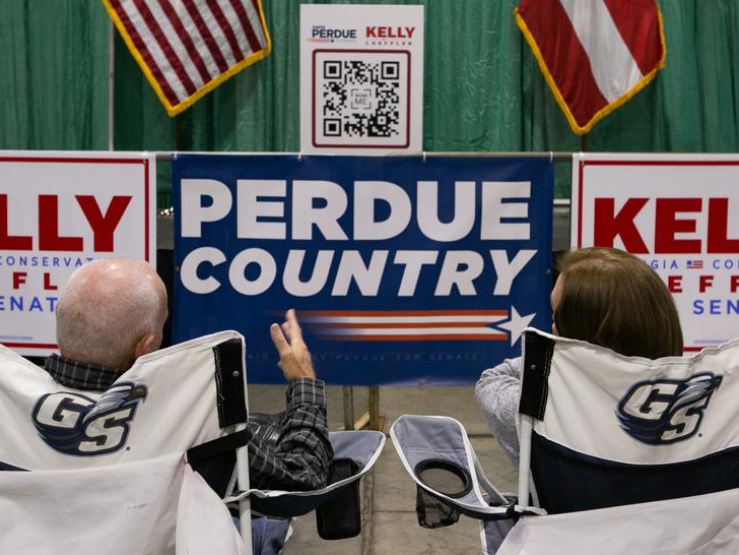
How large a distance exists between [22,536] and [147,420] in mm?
306

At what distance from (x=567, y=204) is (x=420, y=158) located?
2780mm

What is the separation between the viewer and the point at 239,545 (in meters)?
1.87

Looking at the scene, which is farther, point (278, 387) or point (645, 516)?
point (278, 387)

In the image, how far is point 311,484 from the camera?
6.85 feet

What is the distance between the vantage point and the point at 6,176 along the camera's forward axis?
4.30m

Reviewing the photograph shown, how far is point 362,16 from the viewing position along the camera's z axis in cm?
666

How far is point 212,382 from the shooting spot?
1.93 m

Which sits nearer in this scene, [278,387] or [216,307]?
[216,307]

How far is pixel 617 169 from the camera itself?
4.32 m

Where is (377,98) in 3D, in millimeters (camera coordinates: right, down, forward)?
(52, -1228, 6748)

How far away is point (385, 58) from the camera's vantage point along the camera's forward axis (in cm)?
672

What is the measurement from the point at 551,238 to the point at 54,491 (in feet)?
9.37

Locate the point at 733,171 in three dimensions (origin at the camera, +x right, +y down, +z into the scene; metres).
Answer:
(1.60, -0.47, 4.34)

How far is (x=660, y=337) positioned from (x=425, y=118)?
18.5 feet

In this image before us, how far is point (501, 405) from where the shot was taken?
2.21 meters

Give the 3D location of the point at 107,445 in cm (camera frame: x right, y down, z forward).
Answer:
(-49, 32, 187)

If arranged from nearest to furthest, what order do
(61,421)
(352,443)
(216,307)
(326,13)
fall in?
(61,421)
(352,443)
(216,307)
(326,13)

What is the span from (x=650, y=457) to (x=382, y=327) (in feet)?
7.82

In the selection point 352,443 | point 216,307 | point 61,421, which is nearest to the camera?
point 61,421

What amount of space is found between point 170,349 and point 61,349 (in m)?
0.29

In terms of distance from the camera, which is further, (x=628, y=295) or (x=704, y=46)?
(x=704, y=46)

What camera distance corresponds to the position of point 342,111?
675cm
